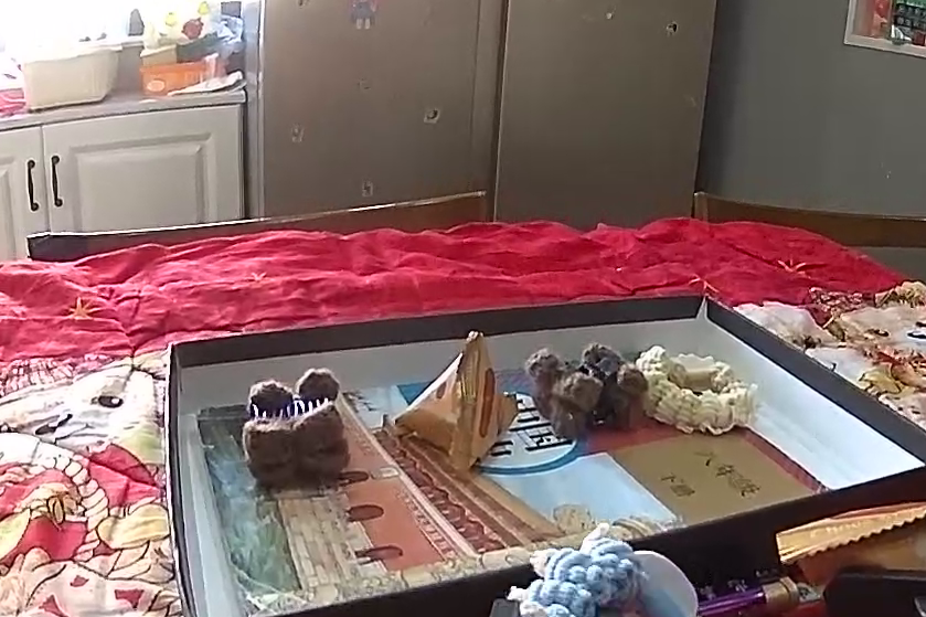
Prompt: Which half of the photo would a careless crop have to discard to lose the brown fuzzy hair clip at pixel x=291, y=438, right or left?
[A] right [B] left
Response: B

Prompt: Which way should the brown fuzzy hair clip slide to reach the nearer side edge of the photo, right or left?
[A] right [B] left
Response: B

